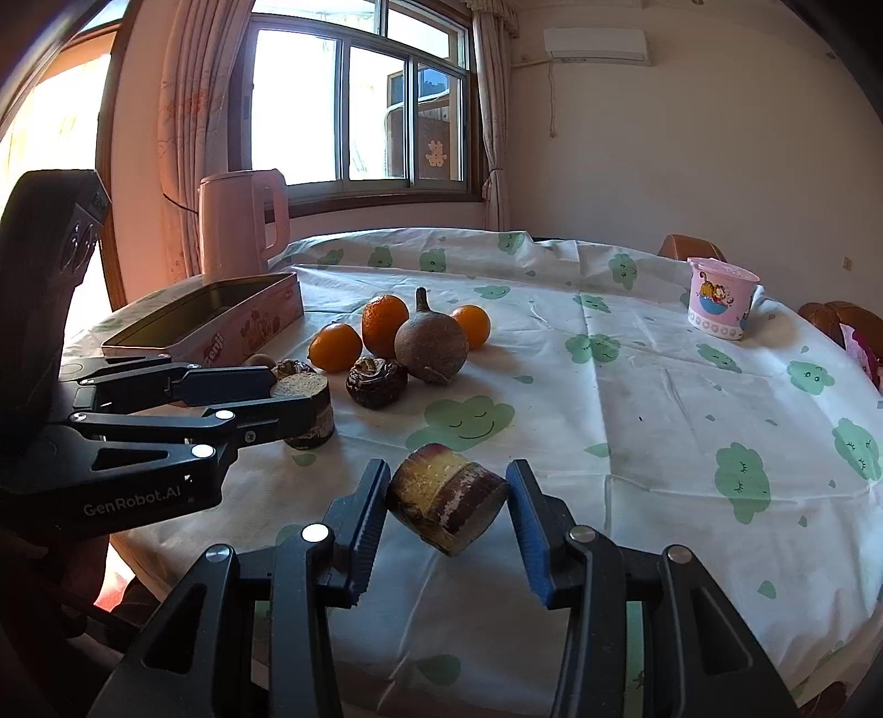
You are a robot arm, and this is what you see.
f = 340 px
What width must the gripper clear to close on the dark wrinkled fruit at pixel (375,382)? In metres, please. Approximately 0.036 meters
